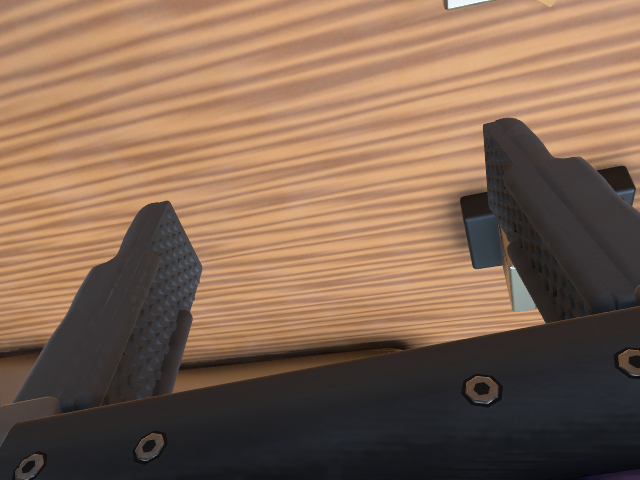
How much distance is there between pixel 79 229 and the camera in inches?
20.75

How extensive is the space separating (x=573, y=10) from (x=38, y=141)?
0.424 metres

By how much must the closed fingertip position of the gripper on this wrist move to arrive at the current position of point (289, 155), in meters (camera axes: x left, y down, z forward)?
(0.030, -0.062, 0.274)

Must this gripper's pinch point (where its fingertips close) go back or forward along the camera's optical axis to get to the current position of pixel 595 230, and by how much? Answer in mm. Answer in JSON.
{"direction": "back", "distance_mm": 63}

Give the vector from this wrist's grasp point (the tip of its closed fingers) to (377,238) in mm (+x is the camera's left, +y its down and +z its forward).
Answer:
(-58, 10, 368)

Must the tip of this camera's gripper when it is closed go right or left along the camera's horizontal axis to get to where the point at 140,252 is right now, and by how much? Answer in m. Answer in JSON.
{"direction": "left", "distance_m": 0.050}

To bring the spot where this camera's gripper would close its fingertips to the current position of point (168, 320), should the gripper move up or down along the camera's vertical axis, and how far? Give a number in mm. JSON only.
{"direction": "down", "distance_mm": 34}

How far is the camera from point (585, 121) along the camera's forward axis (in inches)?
15.19

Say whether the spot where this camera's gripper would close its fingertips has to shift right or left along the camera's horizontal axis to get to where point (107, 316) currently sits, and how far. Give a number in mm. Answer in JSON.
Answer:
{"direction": "left", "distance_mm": 50}

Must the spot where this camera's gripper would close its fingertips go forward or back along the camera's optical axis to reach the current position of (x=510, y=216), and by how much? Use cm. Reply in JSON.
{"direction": "back", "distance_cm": 2.3}

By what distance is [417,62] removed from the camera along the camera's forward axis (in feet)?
1.144

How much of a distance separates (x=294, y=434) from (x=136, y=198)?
0.461 m

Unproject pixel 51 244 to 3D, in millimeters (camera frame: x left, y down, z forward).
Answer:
(302, 5, 552)

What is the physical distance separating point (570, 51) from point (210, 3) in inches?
9.64

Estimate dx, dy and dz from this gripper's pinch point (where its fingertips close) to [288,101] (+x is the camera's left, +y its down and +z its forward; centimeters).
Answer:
(2.8, -9.5, 22.7)

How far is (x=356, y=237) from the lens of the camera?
1.710 feet

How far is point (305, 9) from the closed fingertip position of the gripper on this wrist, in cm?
21.7

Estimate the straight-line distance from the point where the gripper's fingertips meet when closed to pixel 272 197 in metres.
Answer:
0.325

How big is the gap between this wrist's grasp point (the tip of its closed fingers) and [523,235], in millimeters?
58

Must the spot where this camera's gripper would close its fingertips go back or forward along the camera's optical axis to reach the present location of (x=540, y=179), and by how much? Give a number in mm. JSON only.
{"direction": "back", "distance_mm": 44}
